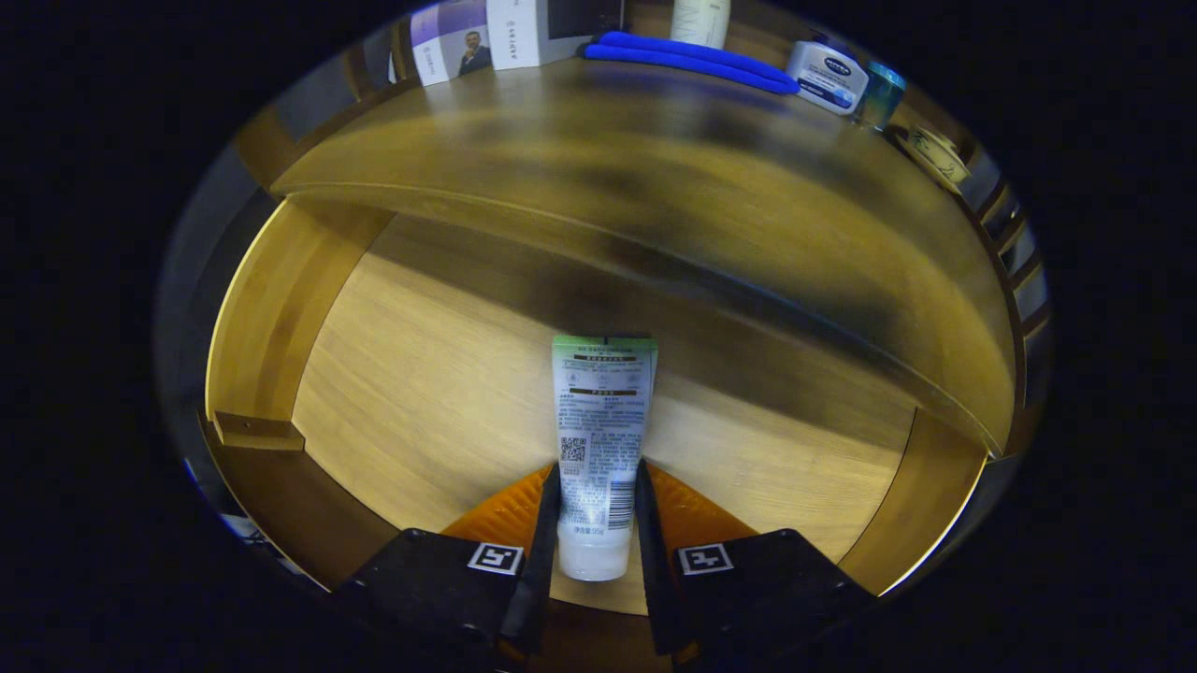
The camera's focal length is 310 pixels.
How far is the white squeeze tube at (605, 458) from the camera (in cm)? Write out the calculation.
Real span ≈ 3.5 cm
Endpoints: (558, 458), (641, 458)
Span in the image = 641 - 558 = 83 px
Distance from the camera = focal length · real span / span in the image = 310 · 3.5 / 83 = 13.1 cm
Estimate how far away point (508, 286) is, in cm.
18.2
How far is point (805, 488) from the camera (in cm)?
14.4
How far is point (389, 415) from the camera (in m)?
0.161
